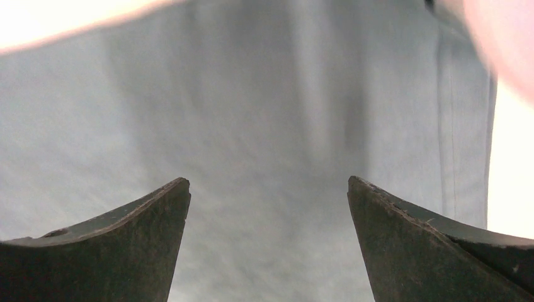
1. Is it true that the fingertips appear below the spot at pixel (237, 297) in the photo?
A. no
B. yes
A.
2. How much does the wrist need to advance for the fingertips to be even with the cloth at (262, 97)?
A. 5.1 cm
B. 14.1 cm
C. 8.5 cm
A.
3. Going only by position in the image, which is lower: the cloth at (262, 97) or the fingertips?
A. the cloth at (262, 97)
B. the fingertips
B.
